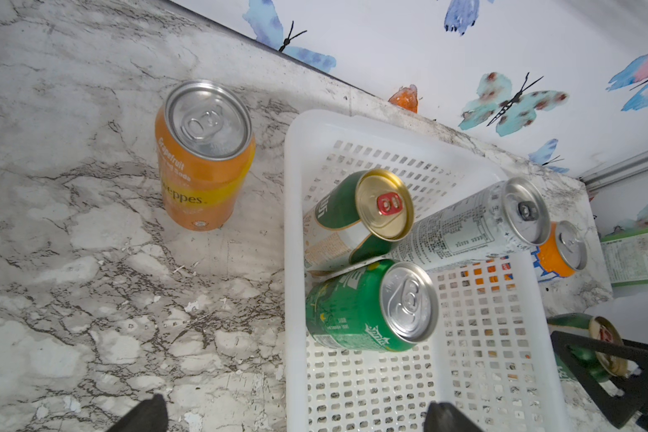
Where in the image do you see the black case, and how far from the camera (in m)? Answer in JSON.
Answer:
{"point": null, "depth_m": null}
